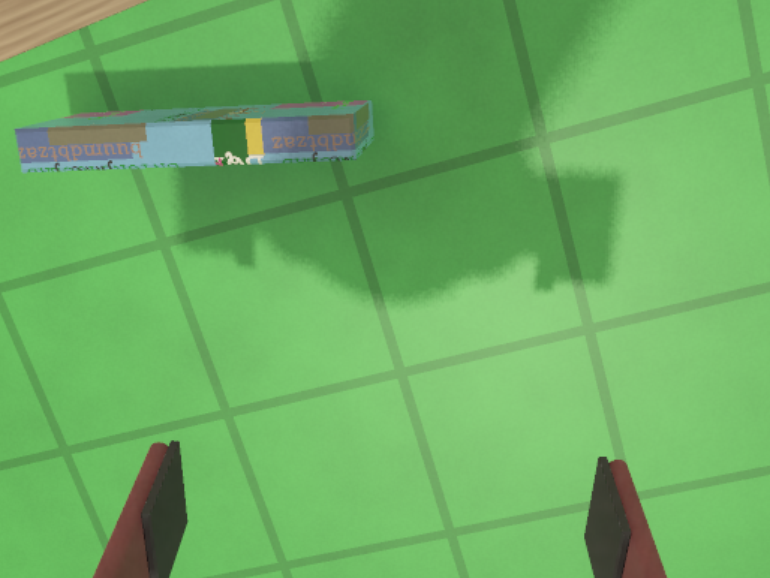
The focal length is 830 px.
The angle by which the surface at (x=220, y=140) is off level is 0 deg.
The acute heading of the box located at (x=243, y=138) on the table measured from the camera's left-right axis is 3 deg.
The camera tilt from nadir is 19 deg.
